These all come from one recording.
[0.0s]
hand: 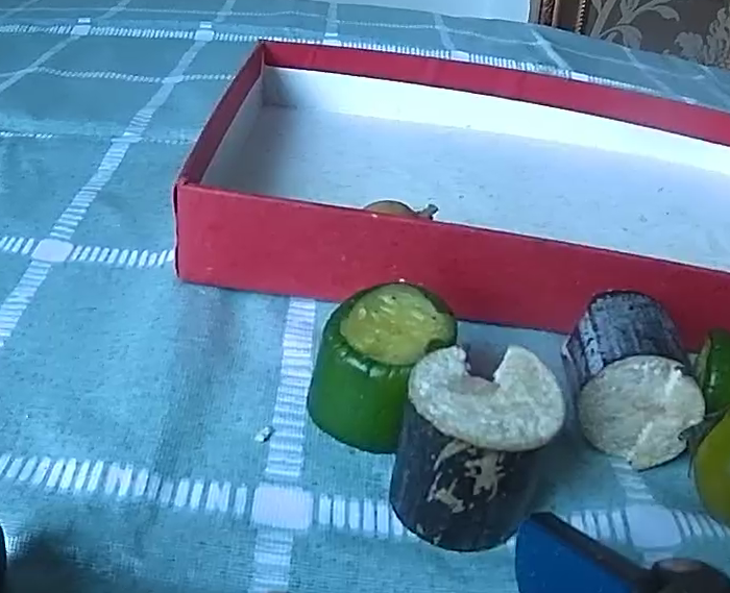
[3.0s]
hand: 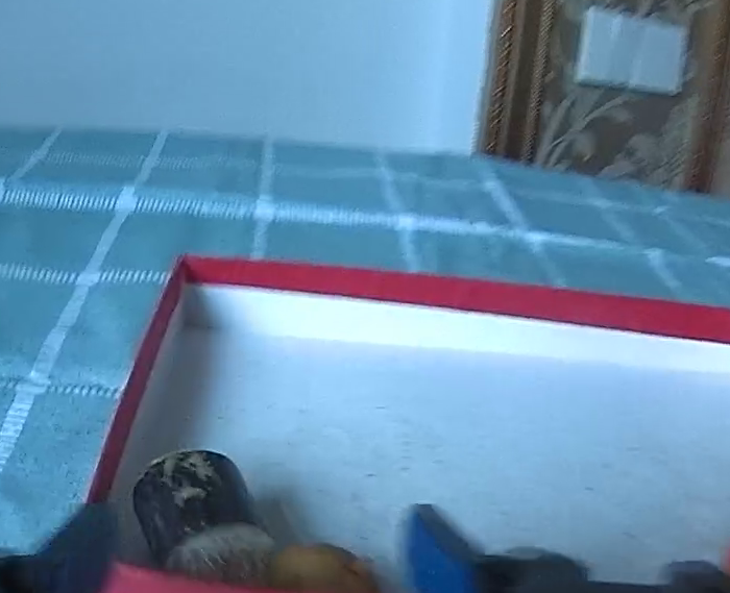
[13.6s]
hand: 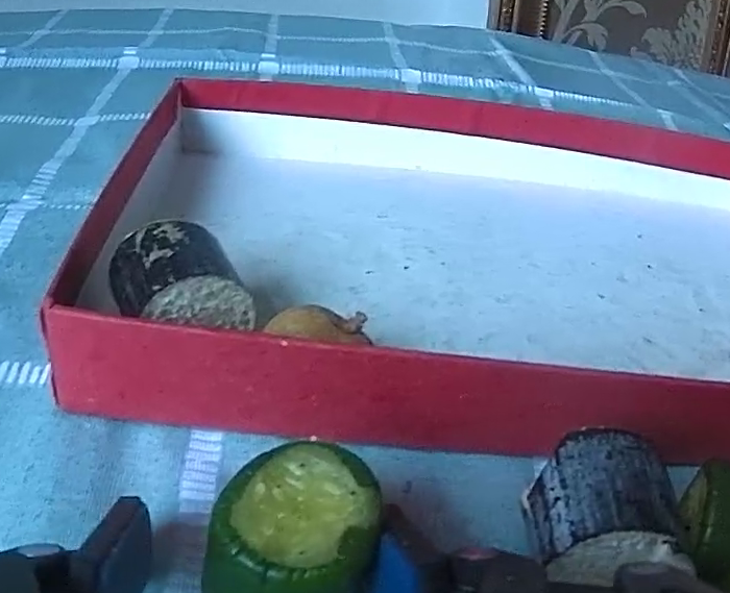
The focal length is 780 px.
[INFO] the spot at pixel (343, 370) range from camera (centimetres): 17.7
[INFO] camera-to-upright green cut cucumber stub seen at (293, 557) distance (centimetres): 13.4
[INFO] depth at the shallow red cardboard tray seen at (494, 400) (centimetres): 18.3
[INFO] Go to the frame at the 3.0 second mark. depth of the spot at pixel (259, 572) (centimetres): 19.4
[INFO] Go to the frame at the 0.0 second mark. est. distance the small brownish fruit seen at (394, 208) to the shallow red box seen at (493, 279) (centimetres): 3.7
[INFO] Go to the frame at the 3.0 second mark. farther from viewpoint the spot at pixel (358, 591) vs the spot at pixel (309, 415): spot at pixel (309, 415)
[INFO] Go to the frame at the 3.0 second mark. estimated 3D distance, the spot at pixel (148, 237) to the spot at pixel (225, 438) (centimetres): 19.5
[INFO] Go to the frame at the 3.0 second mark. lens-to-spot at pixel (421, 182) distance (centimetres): 58.9
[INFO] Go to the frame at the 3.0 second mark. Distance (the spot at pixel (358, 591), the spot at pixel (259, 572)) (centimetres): 2.7
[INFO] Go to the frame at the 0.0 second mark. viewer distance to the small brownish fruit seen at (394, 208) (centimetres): 23.9
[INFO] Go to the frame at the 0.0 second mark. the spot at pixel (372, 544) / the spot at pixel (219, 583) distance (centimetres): 3.5
